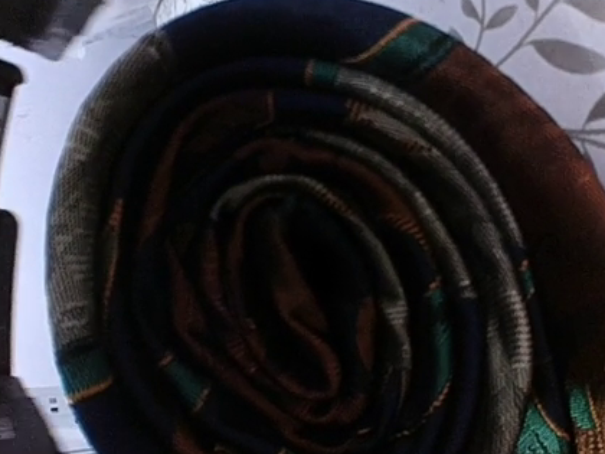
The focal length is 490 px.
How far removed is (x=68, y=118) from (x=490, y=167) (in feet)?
2.238

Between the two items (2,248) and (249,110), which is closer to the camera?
(249,110)

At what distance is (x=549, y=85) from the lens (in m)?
0.060

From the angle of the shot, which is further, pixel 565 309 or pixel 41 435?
pixel 41 435

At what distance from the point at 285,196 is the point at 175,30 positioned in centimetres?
2.5

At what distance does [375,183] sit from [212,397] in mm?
32

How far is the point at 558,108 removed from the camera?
60mm

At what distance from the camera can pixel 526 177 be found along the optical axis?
57 mm

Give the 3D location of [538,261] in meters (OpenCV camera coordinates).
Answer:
(0.030, 0.004, 0.057)

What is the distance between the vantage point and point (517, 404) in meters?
0.051

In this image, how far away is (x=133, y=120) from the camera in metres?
0.054

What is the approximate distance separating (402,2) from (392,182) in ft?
0.163

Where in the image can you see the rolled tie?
(332,288)

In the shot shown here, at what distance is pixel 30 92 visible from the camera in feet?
1.947

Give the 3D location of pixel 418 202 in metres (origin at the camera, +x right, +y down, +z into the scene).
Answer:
(0.014, -0.003, 0.059)

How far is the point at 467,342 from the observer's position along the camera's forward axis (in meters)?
0.055

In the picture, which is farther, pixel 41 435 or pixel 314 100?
pixel 41 435

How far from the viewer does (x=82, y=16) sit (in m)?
0.115
